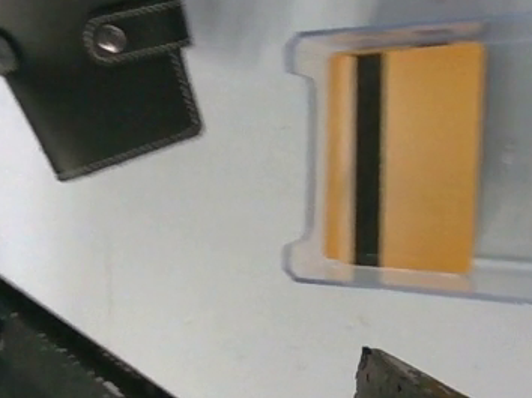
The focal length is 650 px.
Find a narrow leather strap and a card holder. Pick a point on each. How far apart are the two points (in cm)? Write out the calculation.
Narrow leather strap: pixel (139, 32), depth ~ 27.5 cm
Card holder: pixel (86, 14), depth ~ 26.9 cm
Offset across the image ~ 2.2 cm
Depth offset = 27.5 - 26.9 = 0.6 cm
Distance = sqrt(offset across the image**2 + depth offset**2) = sqrt(2.2**2 + 0.6**2) = 2.3 cm
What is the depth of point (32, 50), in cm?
27.2
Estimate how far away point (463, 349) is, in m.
0.285
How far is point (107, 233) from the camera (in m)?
0.400
